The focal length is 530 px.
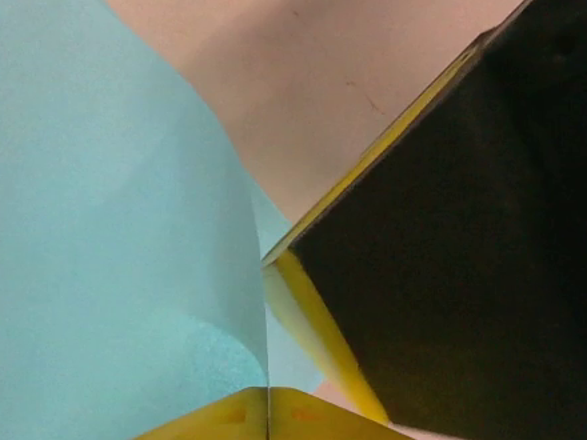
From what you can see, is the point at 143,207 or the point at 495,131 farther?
the point at 143,207

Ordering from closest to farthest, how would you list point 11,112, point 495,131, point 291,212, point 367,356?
1. point 495,131
2. point 367,356
3. point 11,112
4. point 291,212

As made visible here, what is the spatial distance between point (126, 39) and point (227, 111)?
0.096 feet

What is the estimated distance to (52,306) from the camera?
11.0 cm

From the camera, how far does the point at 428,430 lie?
0.084 meters

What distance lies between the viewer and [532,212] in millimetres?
63

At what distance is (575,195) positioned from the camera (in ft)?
0.209

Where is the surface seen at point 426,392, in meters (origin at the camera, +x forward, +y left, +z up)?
(0.080, -0.020, -0.026)

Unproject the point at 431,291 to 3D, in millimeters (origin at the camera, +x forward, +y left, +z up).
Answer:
(71, -18, -9)

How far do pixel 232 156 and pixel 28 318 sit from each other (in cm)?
6.0

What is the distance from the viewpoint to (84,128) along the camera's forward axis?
0.113m

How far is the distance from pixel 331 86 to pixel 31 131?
79 millimetres

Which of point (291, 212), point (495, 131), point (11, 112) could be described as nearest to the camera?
point (495, 131)

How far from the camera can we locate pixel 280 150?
0.139m

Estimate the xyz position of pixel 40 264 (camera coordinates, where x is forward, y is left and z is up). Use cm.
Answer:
(10.9, 5.4, -1.0)

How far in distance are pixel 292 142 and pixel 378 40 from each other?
0.043m

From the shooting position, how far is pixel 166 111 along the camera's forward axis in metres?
0.123

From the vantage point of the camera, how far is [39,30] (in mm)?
109

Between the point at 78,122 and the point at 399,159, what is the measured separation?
7.8 cm

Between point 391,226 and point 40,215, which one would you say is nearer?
point 391,226

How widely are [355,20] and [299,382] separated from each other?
0.102 metres

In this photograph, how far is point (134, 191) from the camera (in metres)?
0.119

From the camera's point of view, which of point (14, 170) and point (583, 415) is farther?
point (14, 170)
